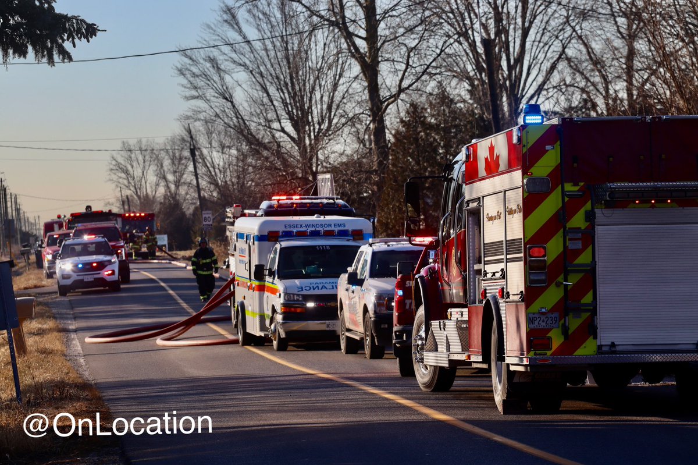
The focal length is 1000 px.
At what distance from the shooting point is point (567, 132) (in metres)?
9.12

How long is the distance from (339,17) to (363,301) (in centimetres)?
2553

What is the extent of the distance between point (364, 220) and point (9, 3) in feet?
26.9

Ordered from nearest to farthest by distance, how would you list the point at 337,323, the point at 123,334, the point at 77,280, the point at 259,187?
the point at 337,323
the point at 123,334
the point at 77,280
the point at 259,187

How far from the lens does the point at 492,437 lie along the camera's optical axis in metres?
8.61

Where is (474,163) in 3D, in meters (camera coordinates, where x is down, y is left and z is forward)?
(-0.72, -1.32, 10.50)

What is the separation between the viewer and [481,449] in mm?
8062

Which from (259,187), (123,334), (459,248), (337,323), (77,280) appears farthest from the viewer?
(259,187)

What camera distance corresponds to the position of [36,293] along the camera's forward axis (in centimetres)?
3794

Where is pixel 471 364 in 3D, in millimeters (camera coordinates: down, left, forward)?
(1405, -1303, 10641)

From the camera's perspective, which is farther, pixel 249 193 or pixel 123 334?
pixel 249 193

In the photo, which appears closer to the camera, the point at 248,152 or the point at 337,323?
the point at 337,323

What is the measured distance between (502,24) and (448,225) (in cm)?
2972

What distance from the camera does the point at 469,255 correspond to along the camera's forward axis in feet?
34.7

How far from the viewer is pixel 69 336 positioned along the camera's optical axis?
22125 millimetres

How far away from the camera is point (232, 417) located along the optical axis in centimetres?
1032

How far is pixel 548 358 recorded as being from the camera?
8.87m

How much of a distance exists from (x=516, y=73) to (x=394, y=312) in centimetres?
3082

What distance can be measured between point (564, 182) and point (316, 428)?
3.24 m

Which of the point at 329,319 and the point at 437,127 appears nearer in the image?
the point at 329,319

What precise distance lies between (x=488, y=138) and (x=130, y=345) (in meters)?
12.1

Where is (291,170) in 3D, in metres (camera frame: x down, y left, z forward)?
(-2.80, 2.60, 45.44)

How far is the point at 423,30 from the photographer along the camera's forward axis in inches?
1495
